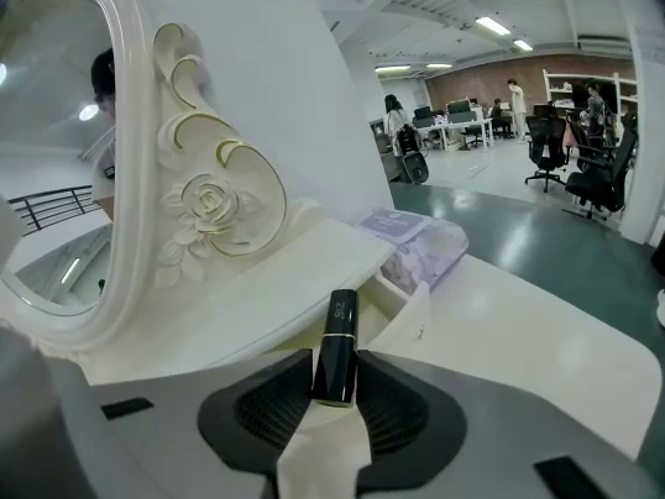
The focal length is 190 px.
To fit around the black lipstick, the fingers should spread 22 mm.
Looking through the camera, the pulled-out drawer is about 138 mm away.
From the viewpoint of this photo, the black lipstick is 109 mm away.
